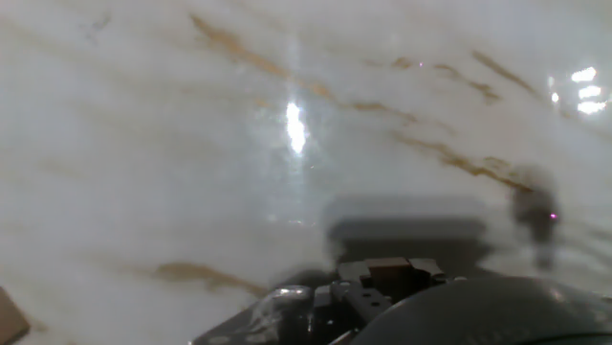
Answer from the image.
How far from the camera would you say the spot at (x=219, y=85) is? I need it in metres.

Roughly 0.266 metres

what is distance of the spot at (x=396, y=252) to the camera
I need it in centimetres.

Roughly 26.6 centimetres

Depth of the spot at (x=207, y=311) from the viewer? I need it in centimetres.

Roughly 26.5 centimetres

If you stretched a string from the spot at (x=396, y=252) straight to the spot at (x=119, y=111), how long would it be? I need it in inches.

Roughly 7.5 inches

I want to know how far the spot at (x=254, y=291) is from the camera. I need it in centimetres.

Roughly 26.5 centimetres

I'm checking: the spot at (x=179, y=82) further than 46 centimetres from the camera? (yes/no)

No

